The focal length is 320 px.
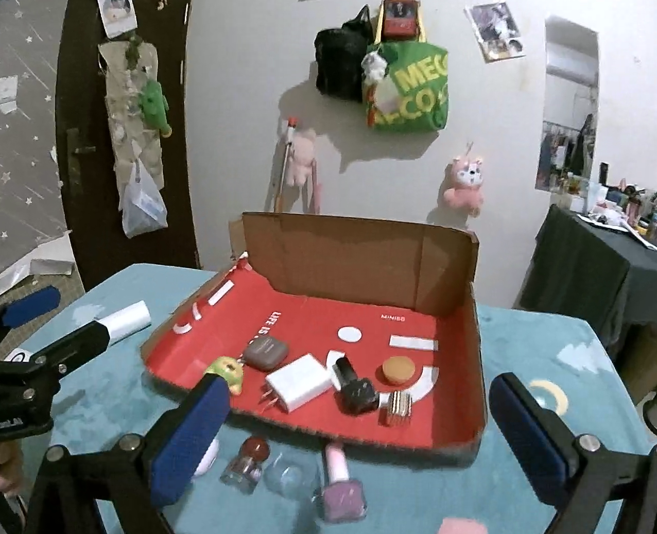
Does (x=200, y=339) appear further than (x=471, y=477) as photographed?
Yes

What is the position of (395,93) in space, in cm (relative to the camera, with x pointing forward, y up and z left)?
(103.3, 65.2, -23.5)

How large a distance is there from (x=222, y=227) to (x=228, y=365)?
1466 mm

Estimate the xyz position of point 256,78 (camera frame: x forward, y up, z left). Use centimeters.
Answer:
(128.6, 89.6, 36.1)

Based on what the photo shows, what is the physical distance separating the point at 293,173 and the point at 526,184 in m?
1.042

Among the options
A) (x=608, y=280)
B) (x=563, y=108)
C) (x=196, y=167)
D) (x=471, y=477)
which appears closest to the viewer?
(x=471, y=477)

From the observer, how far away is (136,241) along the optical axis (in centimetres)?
126.8

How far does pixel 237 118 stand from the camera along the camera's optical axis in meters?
1.392

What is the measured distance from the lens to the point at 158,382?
0.337 meters

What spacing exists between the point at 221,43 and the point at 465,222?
58.90 inches

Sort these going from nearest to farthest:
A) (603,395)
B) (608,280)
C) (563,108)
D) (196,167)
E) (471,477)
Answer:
(471,477) < (603,395) < (608,280) < (563,108) < (196,167)

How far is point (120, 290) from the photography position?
553 mm

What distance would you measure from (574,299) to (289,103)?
143.8 cm

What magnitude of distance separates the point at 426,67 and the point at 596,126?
851mm

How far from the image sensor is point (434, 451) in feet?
0.699

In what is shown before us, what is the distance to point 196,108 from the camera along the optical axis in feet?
4.648

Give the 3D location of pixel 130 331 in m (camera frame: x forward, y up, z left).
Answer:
(0.414, -0.094, 0.311)

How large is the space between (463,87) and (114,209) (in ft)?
5.081

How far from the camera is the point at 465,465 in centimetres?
23.0

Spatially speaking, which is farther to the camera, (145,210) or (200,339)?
(145,210)

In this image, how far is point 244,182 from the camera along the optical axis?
1.524m

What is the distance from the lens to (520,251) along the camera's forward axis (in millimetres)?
1301
